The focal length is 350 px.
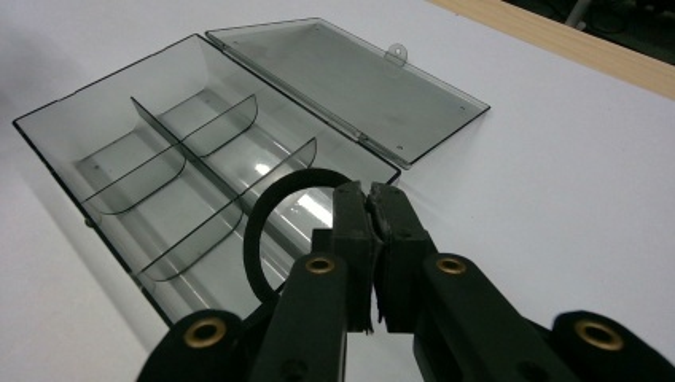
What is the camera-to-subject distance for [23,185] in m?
0.224

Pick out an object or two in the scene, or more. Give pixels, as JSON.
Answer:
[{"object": "black ring", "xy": [266, 231]}]

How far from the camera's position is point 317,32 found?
0.323 meters

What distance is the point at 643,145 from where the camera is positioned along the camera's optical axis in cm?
24.5

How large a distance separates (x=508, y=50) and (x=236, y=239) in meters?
0.283

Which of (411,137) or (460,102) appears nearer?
(411,137)

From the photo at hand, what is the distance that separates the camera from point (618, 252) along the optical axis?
19.9 cm

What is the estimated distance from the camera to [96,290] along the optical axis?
0.608 feet

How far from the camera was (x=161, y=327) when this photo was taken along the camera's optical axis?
17.5cm

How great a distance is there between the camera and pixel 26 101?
10.58 inches

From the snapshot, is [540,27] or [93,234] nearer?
[93,234]

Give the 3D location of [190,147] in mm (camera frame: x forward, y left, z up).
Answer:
(221, 94, 28)

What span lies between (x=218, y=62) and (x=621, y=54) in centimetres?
38.2

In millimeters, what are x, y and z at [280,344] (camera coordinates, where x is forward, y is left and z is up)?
(51, 8, -23)

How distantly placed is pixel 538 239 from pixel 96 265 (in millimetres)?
256

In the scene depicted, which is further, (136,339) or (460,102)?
(460,102)

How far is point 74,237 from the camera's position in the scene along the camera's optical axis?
0.666ft

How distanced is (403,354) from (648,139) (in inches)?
9.41
